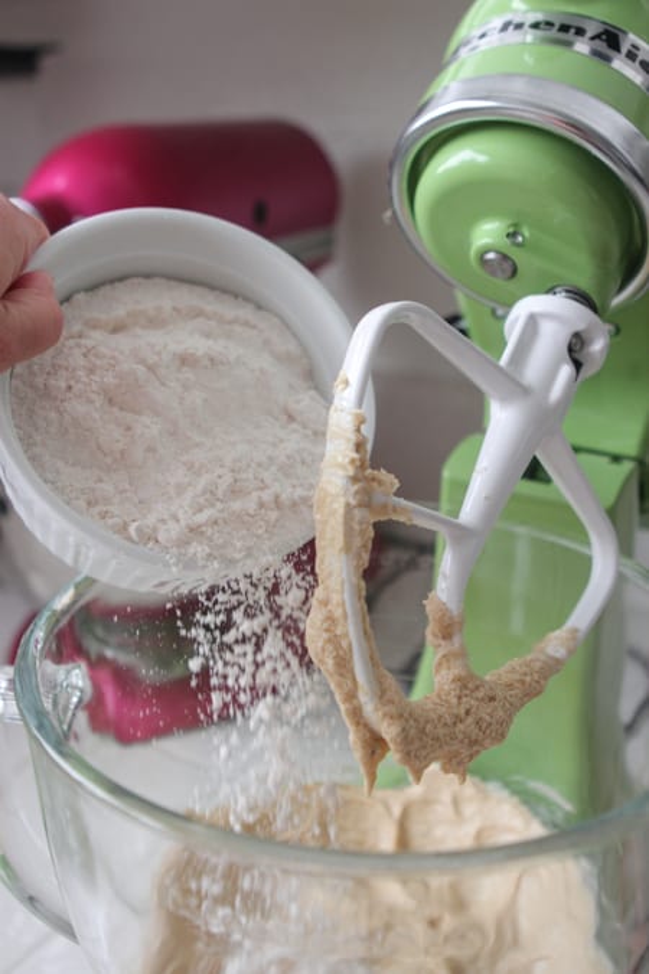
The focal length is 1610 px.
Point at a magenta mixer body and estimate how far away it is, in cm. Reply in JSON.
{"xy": [196, 178], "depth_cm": 147.4}
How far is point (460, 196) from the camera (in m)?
0.99
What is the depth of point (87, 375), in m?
0.96
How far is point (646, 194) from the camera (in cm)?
93.8
